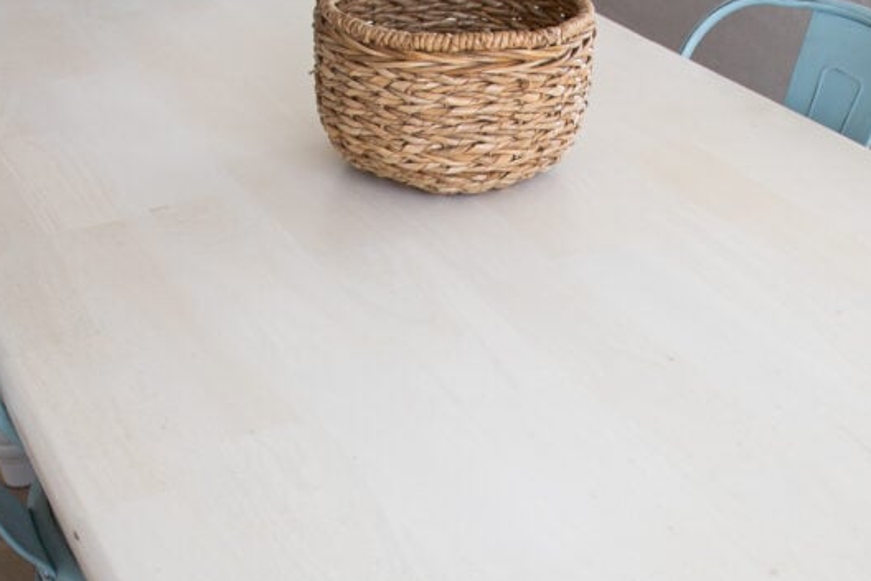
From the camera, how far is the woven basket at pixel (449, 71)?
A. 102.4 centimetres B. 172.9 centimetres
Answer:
B
